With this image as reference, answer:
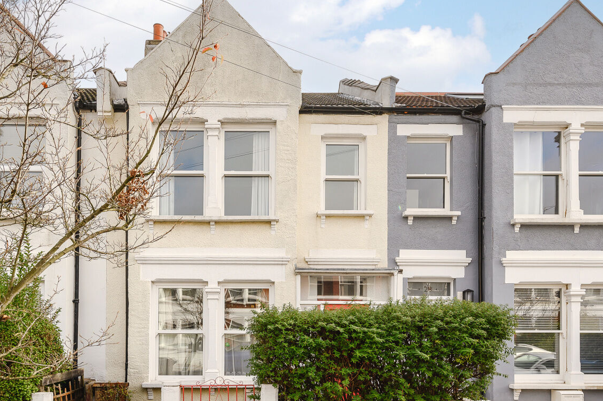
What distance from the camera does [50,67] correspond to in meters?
4.98

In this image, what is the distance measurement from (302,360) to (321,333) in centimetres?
41

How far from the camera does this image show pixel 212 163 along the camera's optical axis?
932cm

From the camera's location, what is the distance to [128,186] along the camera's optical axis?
4599 mm

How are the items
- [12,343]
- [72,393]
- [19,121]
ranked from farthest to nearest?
[19,121] > [72,393] > [12,343]

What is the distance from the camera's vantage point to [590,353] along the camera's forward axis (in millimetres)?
9928

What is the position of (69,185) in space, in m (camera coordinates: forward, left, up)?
(5.46, 2.65, 0.18)

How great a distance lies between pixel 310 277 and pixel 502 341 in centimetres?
396

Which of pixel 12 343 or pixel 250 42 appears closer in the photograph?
pixel 12 343

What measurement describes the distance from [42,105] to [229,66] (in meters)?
4.91

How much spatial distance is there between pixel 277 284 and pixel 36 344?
4.26m

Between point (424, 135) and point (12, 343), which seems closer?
point (12, 343)

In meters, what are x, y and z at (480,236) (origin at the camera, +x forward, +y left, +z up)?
(10.07, -3.48, -0.73)

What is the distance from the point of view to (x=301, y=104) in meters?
9.70

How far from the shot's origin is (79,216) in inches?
238

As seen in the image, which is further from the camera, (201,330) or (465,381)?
(201,330)

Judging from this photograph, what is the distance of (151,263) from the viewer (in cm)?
894

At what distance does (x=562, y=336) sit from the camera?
982 cm

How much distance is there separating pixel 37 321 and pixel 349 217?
5.84 meters

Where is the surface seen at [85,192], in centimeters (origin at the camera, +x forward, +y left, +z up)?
(541, 244, 9)

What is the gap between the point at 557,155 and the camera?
33.9ft

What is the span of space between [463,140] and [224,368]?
21.3 ft

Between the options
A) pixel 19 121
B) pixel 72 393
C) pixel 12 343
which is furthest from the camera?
pixel 19 121
